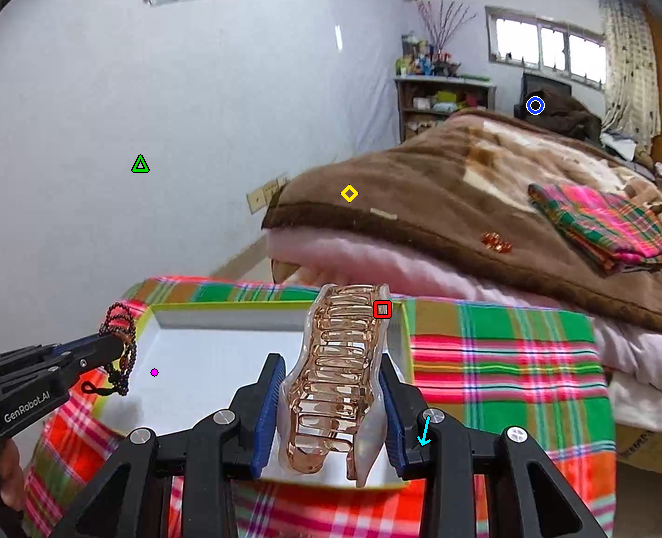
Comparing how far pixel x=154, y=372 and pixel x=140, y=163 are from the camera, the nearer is pixel x=154, y=372.
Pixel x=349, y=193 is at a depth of 17.0 in.
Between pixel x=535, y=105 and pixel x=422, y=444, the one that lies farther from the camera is pixel x=535, y=105.
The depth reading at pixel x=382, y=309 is 4.7 in.
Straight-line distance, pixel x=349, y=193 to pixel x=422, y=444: 15.8 in.
